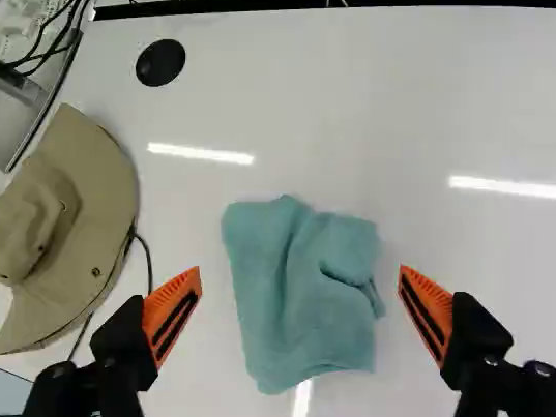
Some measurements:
Tell me: point 170,363 or point 143,148, which is nearer the camera? Answer: point 170,363
Estimate how far from the lens point 386,308 is. Answer: 266 mm
How far back from the lens is point 321,357? Answer: 236 mm
I want to know how far point 230,21 is from the camera. Answer: 417 mm
Guess how far point 446,155 is from the lens. Answer: 290 mm
Guess how far point 331,11 is from the lens. Answer: 378 mm
